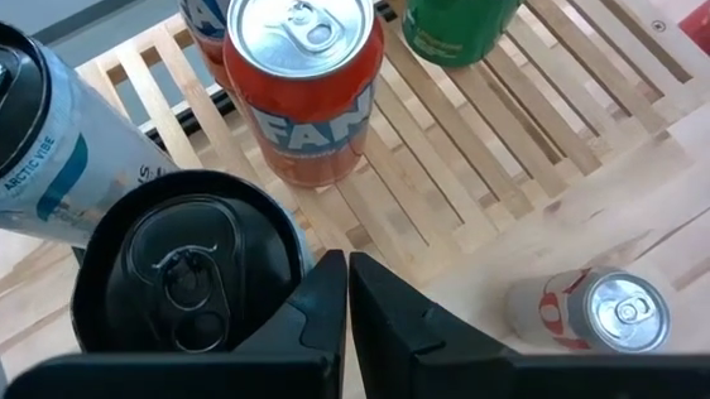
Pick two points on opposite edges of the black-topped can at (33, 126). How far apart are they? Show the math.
Physical size ≈ 5.4 cm
Opposite edges: (10, 229), (51, 51)
Size in the image = √((51 - 10)² + (229 - 51)²) = 183 px
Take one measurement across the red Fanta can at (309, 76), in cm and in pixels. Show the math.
Physical size ≈ 5.5 cm
Opposite edges: (230, 76), (374, 76)
Size in the image = 374 - 230 = 144 px
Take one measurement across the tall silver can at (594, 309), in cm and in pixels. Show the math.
Physical size ≈ 12.4 cm
Opposite edges: (506, 307), (668, 311)
Size in the image = √((668 - 506)² + (311 - 307)²) = 162 px
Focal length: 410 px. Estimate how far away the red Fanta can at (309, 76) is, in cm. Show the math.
Depth = focal length × physical size / size in the image = 410 × 5.5 / 144 = 15.7 cm
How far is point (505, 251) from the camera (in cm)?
40.6
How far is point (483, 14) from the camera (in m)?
0.22
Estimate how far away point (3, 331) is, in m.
0.41
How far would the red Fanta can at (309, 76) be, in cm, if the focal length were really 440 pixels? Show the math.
Depth = focal length × physical size / size in the image = 440 × 5.5 / 144 = 16.8 cm
